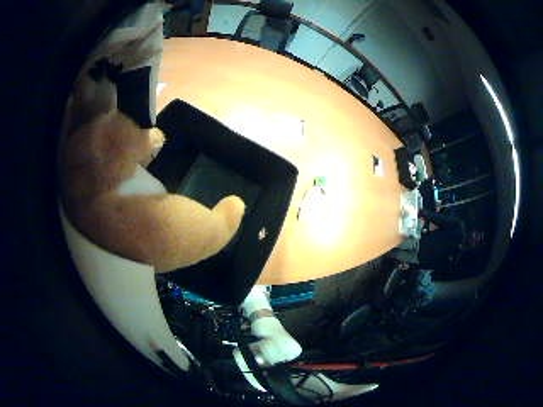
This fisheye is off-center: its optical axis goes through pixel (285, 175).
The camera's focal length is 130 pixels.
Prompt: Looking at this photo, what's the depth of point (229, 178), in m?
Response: 0.439 m.

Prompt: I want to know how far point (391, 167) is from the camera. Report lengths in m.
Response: 1.038 m.

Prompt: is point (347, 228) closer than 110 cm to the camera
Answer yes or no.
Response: Yes.

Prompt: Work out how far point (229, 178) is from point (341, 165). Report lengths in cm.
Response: 59.5 cm.

